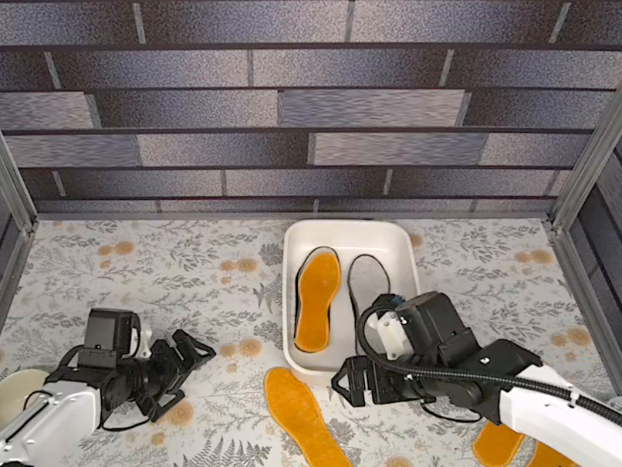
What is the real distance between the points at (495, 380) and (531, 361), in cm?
5.3
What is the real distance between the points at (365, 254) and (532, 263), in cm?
34.7
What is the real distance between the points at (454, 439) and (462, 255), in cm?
41.3
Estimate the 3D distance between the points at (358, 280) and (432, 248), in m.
0.201
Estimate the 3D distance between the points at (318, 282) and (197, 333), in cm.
25.1
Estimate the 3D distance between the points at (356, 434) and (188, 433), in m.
0.277
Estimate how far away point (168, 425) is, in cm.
93.1
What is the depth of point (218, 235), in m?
1.204
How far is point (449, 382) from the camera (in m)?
0.616
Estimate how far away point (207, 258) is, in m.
1.164
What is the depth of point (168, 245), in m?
1.190
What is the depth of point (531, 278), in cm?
113.8
